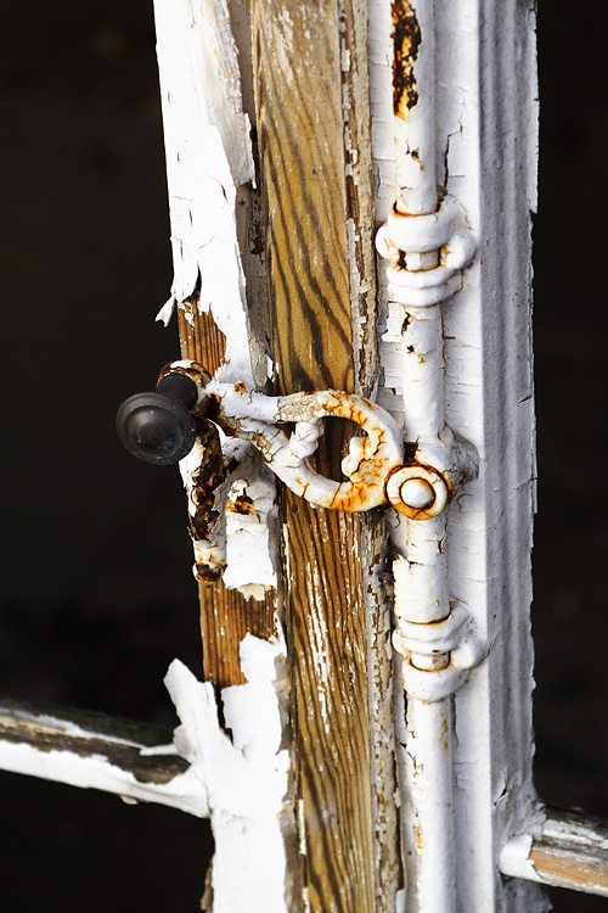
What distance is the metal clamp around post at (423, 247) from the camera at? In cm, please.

About 56.5 cm.

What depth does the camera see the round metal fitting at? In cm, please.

About 58.7 cm.

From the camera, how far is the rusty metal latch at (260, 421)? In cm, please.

About 60.5 cm.

